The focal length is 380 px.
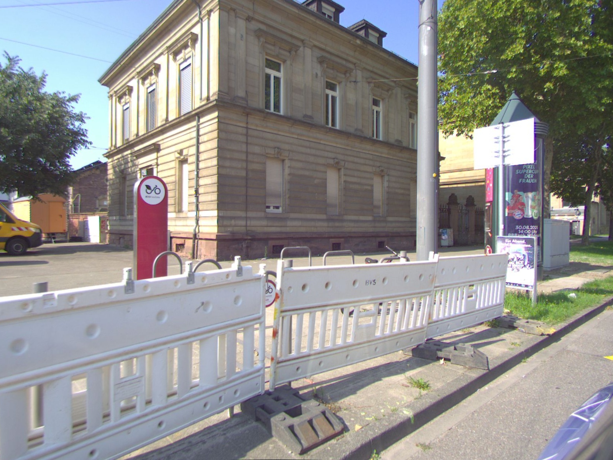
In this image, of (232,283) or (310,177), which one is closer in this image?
(232,283)

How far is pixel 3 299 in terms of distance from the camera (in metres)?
6.15

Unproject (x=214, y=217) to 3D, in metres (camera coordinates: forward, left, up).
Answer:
(13.18, 3.24, 0.41)

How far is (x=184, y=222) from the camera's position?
14.9 m

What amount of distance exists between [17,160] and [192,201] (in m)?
8.12

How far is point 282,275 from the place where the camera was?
9781mm

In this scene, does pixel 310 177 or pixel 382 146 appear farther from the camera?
pixel 382 146

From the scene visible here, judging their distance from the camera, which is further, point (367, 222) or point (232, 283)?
point (367, 222)

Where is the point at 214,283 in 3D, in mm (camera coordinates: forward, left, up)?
(8244, 2027, -1136)

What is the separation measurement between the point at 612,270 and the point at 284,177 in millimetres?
11581

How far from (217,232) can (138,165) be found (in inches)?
319

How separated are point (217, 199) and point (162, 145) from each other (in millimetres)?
5205

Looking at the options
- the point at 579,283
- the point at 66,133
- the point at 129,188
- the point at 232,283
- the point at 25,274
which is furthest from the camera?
the point at 129,188

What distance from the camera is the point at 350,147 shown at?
1798cm

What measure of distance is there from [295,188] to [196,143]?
429 cm

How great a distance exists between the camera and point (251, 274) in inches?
385

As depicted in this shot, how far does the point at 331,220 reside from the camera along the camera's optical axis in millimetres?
17136

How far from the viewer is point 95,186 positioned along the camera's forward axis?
54600mm

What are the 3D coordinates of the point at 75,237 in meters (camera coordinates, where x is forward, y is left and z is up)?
(24.34, 15.43, -0.49)

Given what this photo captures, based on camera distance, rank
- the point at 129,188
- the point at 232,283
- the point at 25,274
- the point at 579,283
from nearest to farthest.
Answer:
the point at 232,283, the point at 25,274, the point at 579,283, the point at 129,188

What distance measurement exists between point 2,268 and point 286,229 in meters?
9.46

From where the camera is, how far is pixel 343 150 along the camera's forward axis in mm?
17662

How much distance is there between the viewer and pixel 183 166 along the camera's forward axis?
15.6 meters
